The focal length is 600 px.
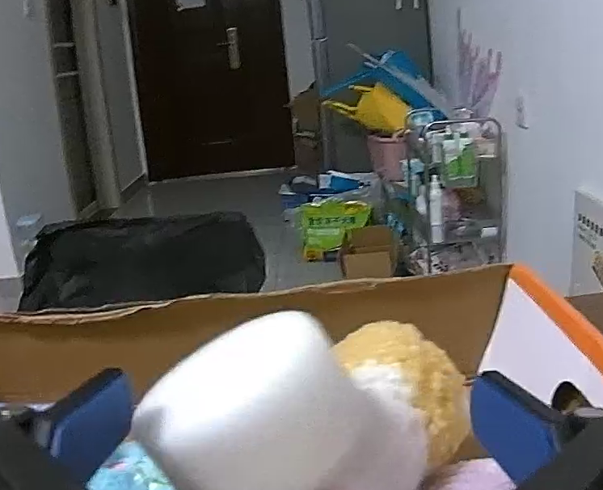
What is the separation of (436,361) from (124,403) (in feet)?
0.384

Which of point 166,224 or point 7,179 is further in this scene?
point 7,179

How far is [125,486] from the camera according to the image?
0.205 m

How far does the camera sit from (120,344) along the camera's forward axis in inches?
12.13

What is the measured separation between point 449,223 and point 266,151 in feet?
9.668

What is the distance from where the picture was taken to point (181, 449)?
0.454ft

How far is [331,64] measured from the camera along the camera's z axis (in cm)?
272.8

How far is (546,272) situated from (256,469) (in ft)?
5.062

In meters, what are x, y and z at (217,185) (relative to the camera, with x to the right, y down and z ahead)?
(-0.632, -0.443, 4.469)

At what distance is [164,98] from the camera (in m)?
4.506

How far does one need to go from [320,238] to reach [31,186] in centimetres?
149.1

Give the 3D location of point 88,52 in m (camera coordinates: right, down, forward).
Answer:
(-1.405, -1.265, 3.655)

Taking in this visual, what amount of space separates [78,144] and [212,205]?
3.185ft

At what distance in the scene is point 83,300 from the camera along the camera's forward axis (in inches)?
44.39

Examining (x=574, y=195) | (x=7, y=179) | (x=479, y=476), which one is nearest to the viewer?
(x=479, y=476)

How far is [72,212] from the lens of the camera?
3.334 metres

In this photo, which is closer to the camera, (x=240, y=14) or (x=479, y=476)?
(x=479, y=476)

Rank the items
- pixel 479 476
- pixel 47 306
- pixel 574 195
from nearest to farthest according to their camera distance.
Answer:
pixel 479 476 → pixel 47 306 → pixel 574 195

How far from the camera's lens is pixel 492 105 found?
1859 millimetres

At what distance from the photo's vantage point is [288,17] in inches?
170.63

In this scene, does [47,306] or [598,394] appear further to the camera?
[47,306]

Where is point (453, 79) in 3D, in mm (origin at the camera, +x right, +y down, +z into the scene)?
(623, -675, 2349)

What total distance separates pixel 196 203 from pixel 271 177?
72.3cm
